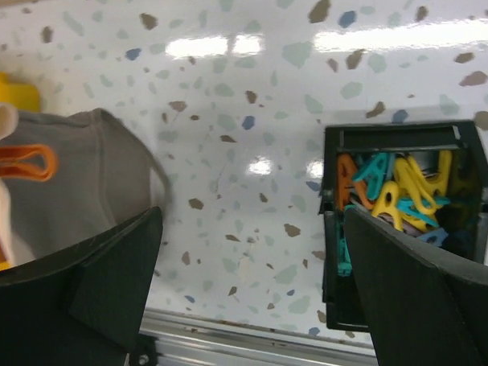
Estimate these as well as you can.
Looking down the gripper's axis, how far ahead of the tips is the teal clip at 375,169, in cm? It's 10.8 centimeters.
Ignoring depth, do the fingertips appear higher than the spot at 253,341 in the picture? Yes.
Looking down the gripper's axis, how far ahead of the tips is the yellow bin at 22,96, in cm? It's 21.8 centimeters.
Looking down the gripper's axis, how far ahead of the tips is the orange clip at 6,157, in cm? It's 2.3 centimeters.
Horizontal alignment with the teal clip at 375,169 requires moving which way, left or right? It's right for the teal clip at 375,169.
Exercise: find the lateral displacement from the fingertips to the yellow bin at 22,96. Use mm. Roughly 265 millimeters left.
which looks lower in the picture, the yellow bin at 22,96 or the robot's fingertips The robot's fingertips are lower in the picture.
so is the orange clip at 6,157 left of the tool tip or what Yes.
